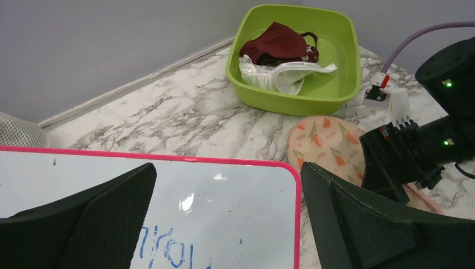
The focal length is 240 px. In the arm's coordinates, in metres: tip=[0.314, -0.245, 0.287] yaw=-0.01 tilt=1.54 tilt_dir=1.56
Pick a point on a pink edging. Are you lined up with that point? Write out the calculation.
Pink edging: pixel (254, 162)
Where the gripper would land if lowered straight down: (231, 235)
Error right in the image ~ 0.025 m
Error up in the image ~ 0.068 m
Image right, in the arm's axes = (cos(yaw), sin(yaw)) = (cos(-0.01), sin(-0.01)) = (1.000, -0.010)
Image up, in the arm's axes = (-sin(yaw), cos(yaw)) = (0.010, 1.000)
Move = error right * image right + error up * image up = 0.025 * (1.000, -0.010) + 0.068 * (0.010, 1.000) = (0.026, 0.068) m
Goal = tip + move = (0.314, -0.245) + (0.026, 0.068) = (0.340, -0.177) m
Length of the move = sqrt(0.026**2 + 0.068**2) = 0.073 m
Lined up (within 0.02 m)? 0.073 >= 0.02, so no
